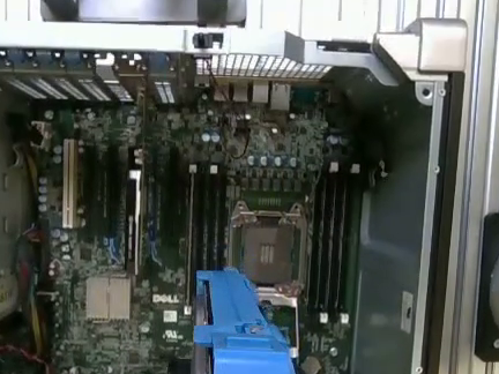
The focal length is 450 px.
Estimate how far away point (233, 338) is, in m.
0.110
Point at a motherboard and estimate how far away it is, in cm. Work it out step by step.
Pixel: (156, 193)
Edges: (49, 247), (354, 242)
Size in the image = sqrt((354 - 49)^2 + (247 - 242)^2) = 305 px
Physical size ≈ 30.9 cm
Depth = focal length * physical size / size in the image = 450 * 30.9 / 305 = 45.6 cm
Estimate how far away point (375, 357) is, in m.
0.407
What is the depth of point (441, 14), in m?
0.452
